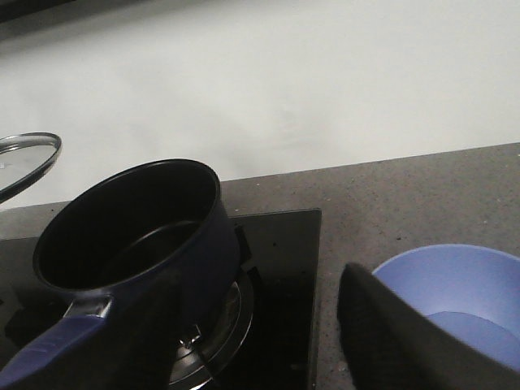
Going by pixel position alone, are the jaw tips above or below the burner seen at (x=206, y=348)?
above
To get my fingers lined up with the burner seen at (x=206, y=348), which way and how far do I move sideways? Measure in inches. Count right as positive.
-2.0
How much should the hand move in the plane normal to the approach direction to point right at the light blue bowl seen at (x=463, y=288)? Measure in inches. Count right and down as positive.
[6.6, 4.9]
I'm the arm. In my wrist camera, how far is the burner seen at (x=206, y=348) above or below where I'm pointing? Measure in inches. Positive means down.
7.8
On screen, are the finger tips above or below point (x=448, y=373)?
above
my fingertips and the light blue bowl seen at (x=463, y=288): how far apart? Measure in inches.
10.8
